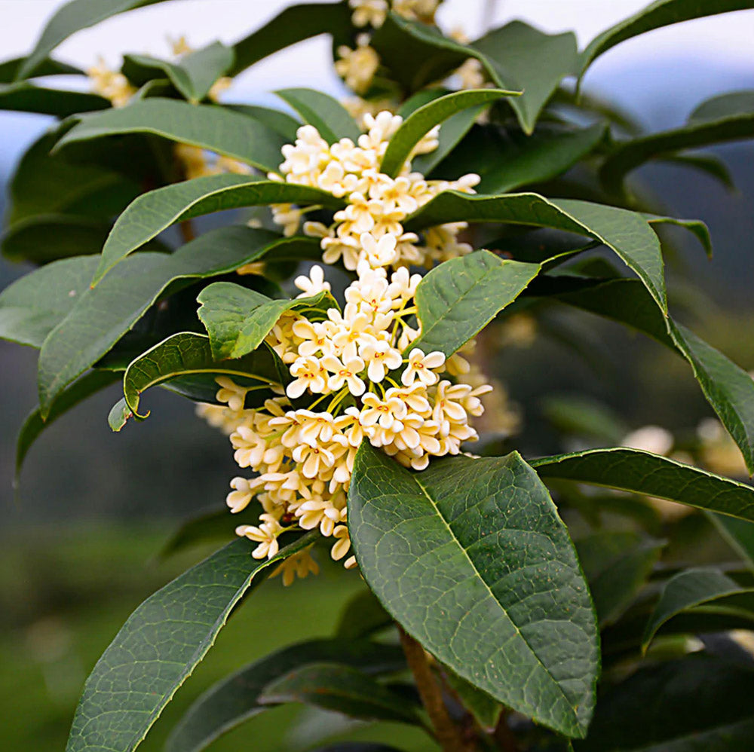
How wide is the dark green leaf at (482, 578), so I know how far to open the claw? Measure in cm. 3.8 centimetres.
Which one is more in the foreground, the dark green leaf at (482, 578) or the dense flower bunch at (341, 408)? The dark green leaf.
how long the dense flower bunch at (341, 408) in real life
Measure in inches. 2.8 inches.
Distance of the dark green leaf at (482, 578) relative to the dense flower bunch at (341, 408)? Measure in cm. 6.0 centimetres.
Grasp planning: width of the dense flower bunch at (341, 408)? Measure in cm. 4.5 centimetres.
